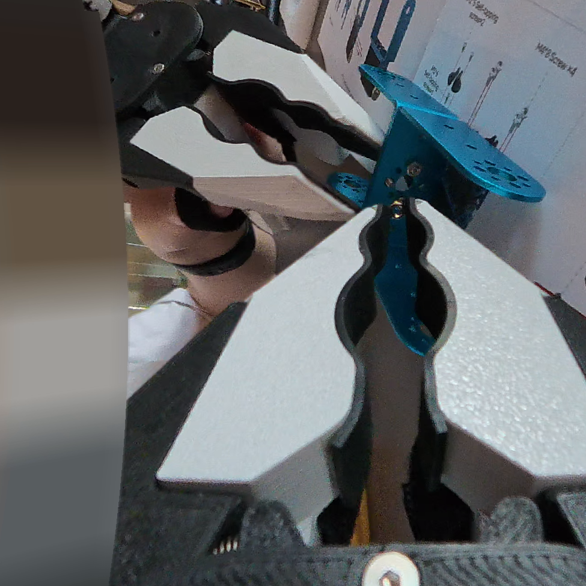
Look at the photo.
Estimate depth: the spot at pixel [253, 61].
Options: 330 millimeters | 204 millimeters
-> 204 millimeters
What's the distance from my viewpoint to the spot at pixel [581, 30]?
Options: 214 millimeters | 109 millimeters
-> 109 millimeters
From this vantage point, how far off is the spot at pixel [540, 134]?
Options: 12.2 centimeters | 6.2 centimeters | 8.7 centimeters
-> 12.2 centimeters
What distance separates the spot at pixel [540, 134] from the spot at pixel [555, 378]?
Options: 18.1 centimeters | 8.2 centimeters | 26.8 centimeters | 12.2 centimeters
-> 8.2 centimeters
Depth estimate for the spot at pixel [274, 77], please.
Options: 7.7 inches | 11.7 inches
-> 7.7 inches
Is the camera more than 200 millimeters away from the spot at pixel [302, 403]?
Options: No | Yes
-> No
